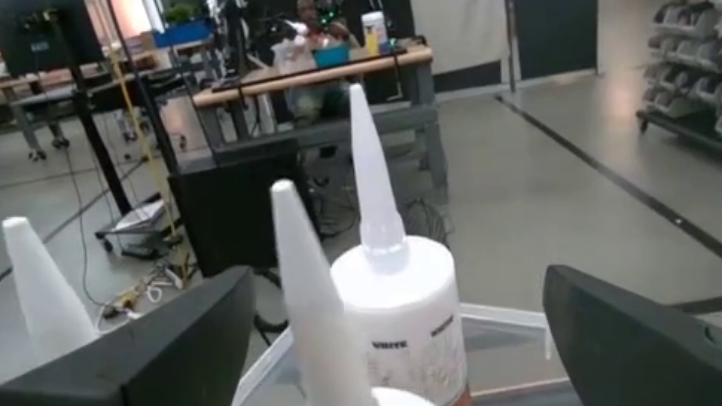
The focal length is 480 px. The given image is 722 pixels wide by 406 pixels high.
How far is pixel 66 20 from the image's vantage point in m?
2.195

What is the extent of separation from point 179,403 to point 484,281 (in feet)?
6.658

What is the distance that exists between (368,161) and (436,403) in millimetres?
98

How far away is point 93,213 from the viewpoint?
3.422m

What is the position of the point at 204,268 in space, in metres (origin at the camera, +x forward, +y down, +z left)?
(2.212, 0.302, 0.720)

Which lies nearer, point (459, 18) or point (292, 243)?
point (292, 243)

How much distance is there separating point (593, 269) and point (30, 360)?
91.89 inches

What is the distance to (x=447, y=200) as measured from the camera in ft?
9.059

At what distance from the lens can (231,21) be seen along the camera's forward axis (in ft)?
9.622

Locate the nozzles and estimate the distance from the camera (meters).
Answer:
(371,171), 0.168 meters

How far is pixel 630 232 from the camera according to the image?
2.114 m

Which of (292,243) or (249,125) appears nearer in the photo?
(292,243)

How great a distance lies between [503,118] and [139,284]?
298.4 centimetres

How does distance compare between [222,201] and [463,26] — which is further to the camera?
[463,26]

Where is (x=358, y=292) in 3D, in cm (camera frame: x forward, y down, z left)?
(17.7, 3.3, 0.1)

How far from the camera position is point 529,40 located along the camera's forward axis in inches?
180.90

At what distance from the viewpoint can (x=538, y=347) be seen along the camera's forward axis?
0.244 meters

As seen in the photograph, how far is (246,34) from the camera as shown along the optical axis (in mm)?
2878
